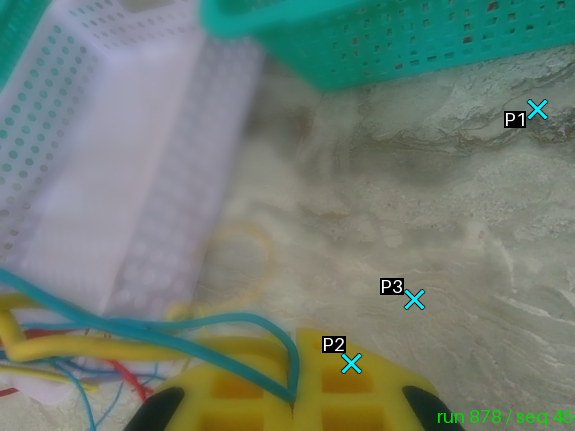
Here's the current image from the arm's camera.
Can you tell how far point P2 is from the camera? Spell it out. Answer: seven centimetres
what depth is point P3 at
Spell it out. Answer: twenty centimetres
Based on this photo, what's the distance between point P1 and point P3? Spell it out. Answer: fourteen centimetres
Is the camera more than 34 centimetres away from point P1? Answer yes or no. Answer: no
